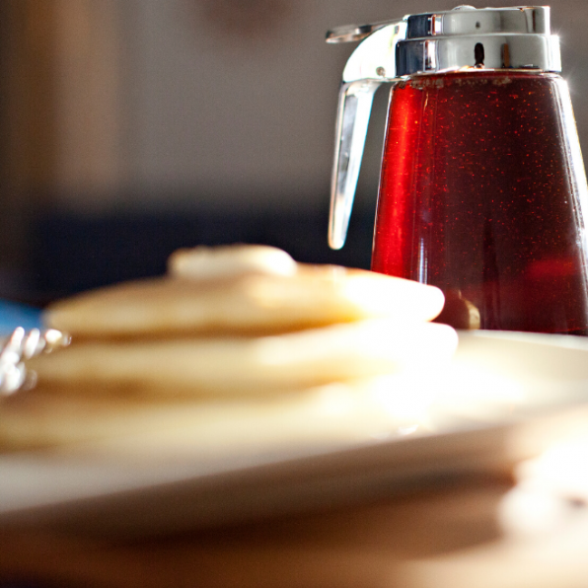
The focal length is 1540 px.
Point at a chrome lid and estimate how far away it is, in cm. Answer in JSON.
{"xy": [453, 43], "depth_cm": 59.1}
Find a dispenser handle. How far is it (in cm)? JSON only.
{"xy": [358, 110], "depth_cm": 66.0}
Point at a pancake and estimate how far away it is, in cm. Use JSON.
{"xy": [246, 358], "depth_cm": 39.0}
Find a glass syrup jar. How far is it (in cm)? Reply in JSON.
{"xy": [475, 169], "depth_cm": 59.8}
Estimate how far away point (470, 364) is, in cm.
47.9
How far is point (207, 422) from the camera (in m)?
0.383
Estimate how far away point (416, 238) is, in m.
0.604
